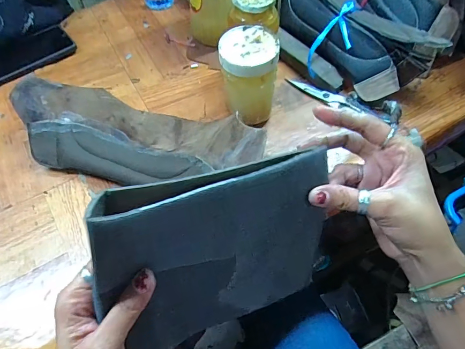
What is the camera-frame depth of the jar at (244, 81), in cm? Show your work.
Edge pixels: (250, 25), (249, 126)
True span across the line of sight ~ 14.5 cm
Apparent span = sqrt((250 - 249)**2 + (126 - 25)**2) = 101 px
Focal length ~ 340 px
Depth = focal length * true span / apparent span = 340 * 14.5 / 101 = 48.8 cm
